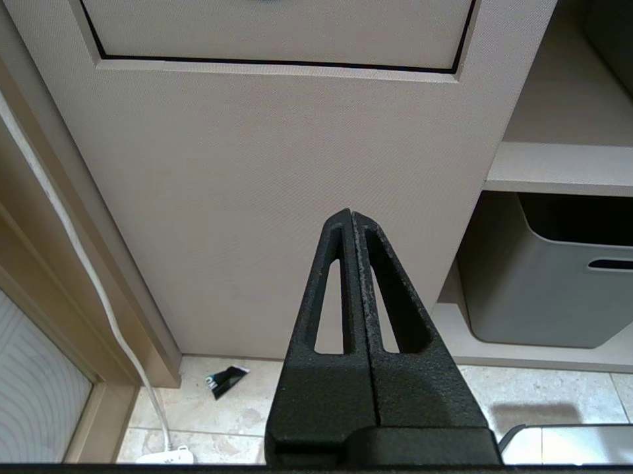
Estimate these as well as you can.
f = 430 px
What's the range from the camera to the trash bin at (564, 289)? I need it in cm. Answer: 59.6
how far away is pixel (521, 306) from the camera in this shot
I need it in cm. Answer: 63.9
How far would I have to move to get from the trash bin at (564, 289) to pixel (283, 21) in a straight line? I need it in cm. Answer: 51.5
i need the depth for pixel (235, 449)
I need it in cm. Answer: 66.6
